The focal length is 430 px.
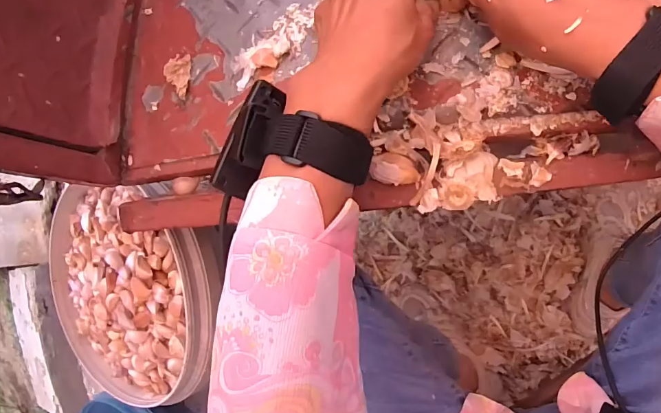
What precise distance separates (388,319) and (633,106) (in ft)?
1.003

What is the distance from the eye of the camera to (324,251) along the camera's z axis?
212mm

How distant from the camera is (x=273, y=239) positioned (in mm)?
205

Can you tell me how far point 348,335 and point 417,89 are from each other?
17.4cm

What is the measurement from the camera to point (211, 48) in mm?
354

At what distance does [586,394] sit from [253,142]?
34.2 centimetres

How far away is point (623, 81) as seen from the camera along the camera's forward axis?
0.160 m

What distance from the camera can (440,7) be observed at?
28.1cm

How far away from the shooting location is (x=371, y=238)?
733mm

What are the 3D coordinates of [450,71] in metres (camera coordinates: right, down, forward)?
(0.083, -0.097, 0.284)

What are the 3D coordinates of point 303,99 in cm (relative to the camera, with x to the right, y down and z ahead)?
(-1.6, -5.5, 21.9)

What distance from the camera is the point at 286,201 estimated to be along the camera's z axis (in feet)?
0.676

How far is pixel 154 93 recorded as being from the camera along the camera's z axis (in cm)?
36.8

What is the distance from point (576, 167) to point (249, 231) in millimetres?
226

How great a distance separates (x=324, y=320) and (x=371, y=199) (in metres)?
0.117

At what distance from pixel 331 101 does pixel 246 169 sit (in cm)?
7.1

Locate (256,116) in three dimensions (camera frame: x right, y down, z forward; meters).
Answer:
(-0.044, -0.050, 0.241)

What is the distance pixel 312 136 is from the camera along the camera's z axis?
0.206 metres
